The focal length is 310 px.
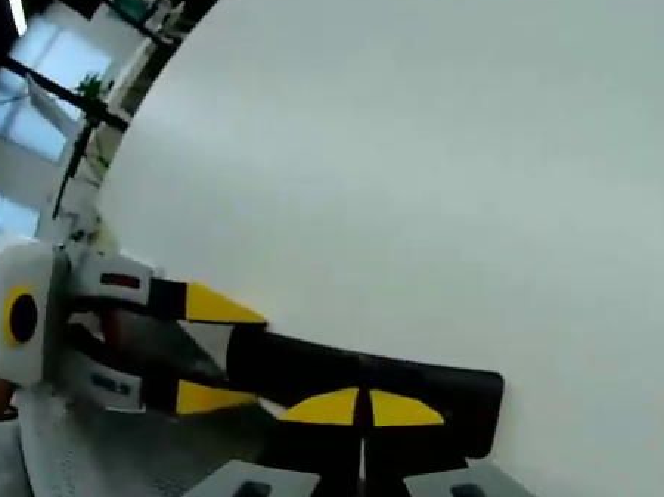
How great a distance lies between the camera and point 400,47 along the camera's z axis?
7.46 inches

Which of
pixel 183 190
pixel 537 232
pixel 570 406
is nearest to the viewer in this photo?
pixel 570 406

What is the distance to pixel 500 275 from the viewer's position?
12.0cm

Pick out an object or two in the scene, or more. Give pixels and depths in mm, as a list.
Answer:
- remote (403, 384): 115 mm

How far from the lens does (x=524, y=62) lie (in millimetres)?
135

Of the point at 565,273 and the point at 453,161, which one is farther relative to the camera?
the point at 453,161

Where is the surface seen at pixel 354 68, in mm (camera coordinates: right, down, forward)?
(15, -136, 208)

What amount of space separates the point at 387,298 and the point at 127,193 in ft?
1.57

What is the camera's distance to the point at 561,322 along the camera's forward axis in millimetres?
100

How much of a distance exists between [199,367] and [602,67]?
33.0 cm

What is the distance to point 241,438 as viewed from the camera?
167 mm

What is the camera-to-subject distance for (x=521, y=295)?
0.370 feet

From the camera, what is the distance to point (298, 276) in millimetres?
181

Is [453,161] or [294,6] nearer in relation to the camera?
[453,161]

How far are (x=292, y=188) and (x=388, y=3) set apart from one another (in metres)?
0.20

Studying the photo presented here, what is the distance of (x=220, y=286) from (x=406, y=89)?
0.19 m

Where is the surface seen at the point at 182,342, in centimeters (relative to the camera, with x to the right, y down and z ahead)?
(-11.8, 7.3, 21.6)

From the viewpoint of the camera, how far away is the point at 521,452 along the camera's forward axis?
0.303 ft
